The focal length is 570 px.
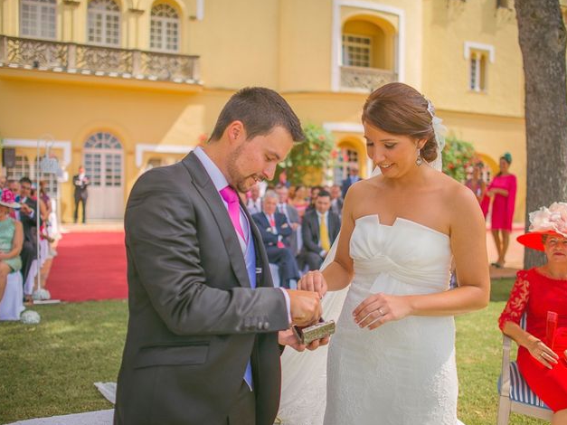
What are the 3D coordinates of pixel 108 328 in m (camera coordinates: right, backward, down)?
(-2.11, -6.87, 1.40)

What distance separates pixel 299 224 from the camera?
10.3 m

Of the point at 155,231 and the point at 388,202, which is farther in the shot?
the point at 388,202

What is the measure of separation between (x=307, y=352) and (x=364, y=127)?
1875 mm

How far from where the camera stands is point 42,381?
5044mm

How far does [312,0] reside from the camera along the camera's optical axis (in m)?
20.1

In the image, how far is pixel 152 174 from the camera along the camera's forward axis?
1.88m

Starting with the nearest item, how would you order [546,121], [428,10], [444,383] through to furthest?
1. [444,383]
2. [546,121]
3. [428,10]

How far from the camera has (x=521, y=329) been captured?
365 cm

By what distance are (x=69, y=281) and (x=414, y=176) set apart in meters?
8.76

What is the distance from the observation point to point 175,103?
20163mm

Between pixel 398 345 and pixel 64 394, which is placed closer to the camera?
pixel 398 345

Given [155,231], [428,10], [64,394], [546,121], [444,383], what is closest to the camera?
[155,231]

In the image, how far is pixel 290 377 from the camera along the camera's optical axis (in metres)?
4.00

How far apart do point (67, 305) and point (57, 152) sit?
12011 mm

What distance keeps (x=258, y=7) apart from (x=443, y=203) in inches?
768

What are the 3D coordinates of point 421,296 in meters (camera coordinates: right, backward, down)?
(0.60, -2.45, 0.36)

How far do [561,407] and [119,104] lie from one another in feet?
60.6

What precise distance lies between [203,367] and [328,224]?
7793mm

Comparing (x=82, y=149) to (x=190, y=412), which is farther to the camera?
(x=82, y=149)

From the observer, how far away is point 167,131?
791 inches

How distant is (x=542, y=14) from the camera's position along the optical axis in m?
7.56

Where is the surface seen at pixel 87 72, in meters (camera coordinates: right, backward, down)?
(-6.37, -18.47, -4.53)
